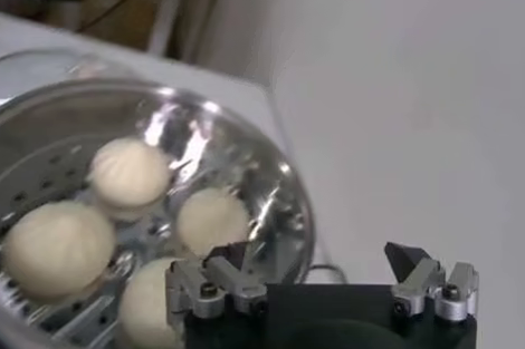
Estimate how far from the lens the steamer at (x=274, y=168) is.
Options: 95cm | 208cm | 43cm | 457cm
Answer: 43cm
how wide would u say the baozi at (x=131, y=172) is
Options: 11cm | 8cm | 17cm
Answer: 8cm
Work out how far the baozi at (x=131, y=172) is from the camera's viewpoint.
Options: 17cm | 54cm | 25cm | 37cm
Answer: 37cm
